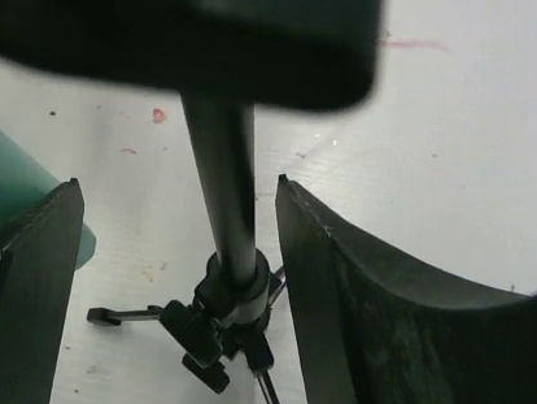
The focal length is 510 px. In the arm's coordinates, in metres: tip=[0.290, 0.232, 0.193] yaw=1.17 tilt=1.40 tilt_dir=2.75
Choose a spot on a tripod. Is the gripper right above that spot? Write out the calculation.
Tripod: pixel (226, 318)
Spot straight below the gripper: (208, 313)
Gap right in the picture ≈ 0.013 m
Gap up in the picture ≈ -0.030 m
Picture right, in the arm's axes = (cos(yaw), sin(yaw)) = (cos(1.17), sin(1.17)) = (0.390, 0.921)
Picture up, in the arm's axes = (-sin(yaw), cos(yaw)) = (-0.921, 0.390)
Move = gap right × picture right + gap up × picture up = 0.013 × (0.390, 0.921) + (-0.030) × (-0.921, 0.390) = (0.033, 0.000) m
New position = tip + move = (0.290, 0.232) + (0.033, 0.000) = (0.323, 0.232) m
Length of the move = √(0.033² + 0.000²) = 0.033 m
Lined up (within 0.02 m)? 0.033 ≥ 0.02, so no
